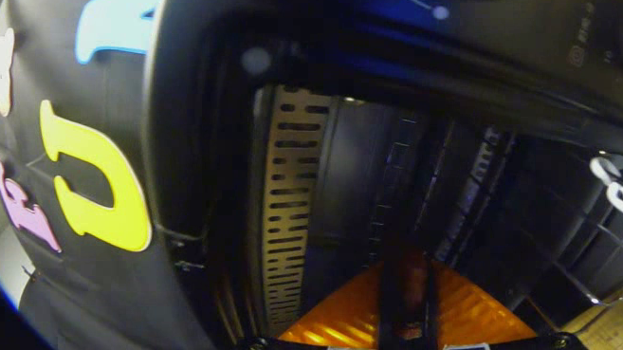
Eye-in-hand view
Input: Distance from camera to pixel [540, 77]: does it exceed 79mm? True or false?
Output: False
Input: Distance from camera to pixel [552, 87]: does it exceed 37mm? True or false?
Output: True
Input: Distance from camera to pixel [430, 33]: does it exceed 100mm? True or false?
Output: False
Input: Distance from camera to pixel [611, 123]: does it exceed 40mm? True or false?
Output: True
